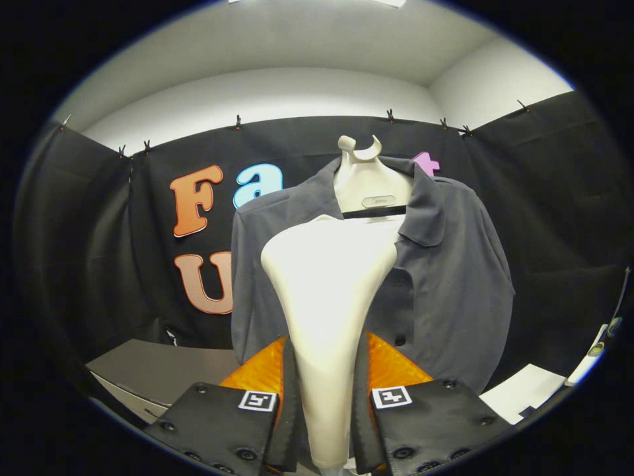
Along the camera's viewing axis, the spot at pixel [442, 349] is 22.0 centimeters out.
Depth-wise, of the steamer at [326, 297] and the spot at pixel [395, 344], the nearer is the steamer at [326, 297].
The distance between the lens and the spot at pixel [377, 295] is 23.7 centimeters.
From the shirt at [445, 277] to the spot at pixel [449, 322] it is 7.6 centimeters.
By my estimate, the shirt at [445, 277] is 24.4 centimeters from the camera.
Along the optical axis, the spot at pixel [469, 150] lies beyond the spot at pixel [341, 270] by 91.9 centimeters.
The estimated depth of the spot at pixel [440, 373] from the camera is 20.8 centimeters.
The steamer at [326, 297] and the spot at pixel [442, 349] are 23.9 centimeters apart.
